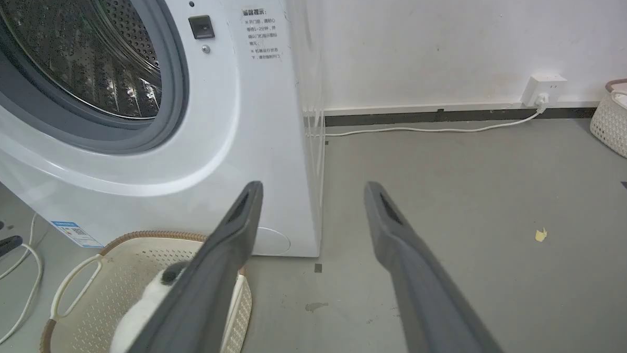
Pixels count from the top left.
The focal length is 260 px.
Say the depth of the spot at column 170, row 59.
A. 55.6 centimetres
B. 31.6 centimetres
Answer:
B.
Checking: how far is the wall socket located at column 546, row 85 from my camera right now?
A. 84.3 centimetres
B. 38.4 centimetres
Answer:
A.
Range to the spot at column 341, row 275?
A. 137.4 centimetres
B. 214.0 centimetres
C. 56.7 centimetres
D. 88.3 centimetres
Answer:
C.
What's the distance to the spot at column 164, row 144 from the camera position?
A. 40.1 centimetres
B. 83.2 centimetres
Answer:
A.
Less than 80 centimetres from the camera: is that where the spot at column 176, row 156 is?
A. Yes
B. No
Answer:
A.
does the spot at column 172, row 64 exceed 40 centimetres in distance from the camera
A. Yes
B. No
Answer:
B.
